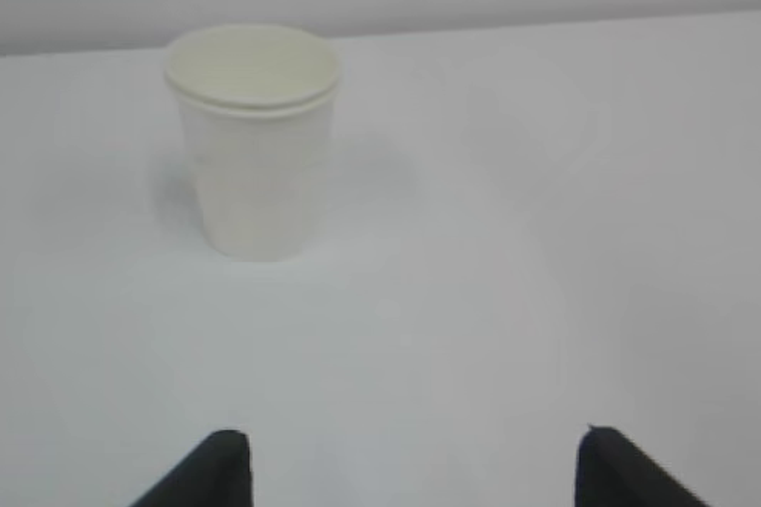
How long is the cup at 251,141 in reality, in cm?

10.1 cm

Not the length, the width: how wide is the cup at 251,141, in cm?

5.8 cm

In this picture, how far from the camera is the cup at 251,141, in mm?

292 mm

